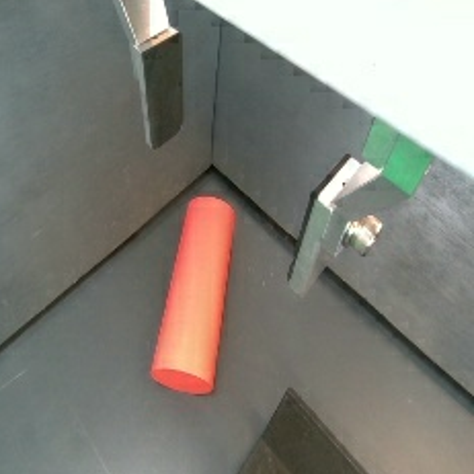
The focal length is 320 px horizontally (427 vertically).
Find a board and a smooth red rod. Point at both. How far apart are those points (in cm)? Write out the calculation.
Board: at (395, 159), depth ≈ 9.0 cm
Smooth red rod: at (195, 292), depth ≈ 29.0 cm
Difference across the image ≈ 7.6 cm
Depth difference = 29.0 - 9.0 = 20.0 cm
Distance = sqrt(difference across the image^2 + depth difference^2) = sqrt(7.6^2 + 20.0^2) = 21.4 cm
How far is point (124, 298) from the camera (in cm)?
32.9
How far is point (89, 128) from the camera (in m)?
0.330
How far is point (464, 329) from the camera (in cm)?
27.9
